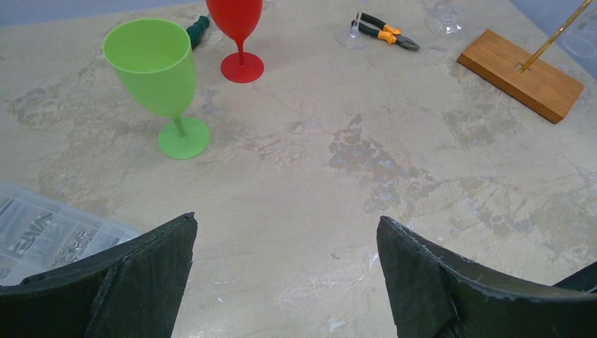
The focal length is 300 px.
**Question:** From the camera's view, if a tape measure were pulled out from the red goblet at column 233, row 24 to reach the gripper, which way would it extend, right or left?
**Answer:** Right.

**Question:** If the image is split into two equal columns numbered 0 and 1 from the left, which holds the green goblet at column 148, row 54, column 0 or column 1?
**Answer:** Column 0.

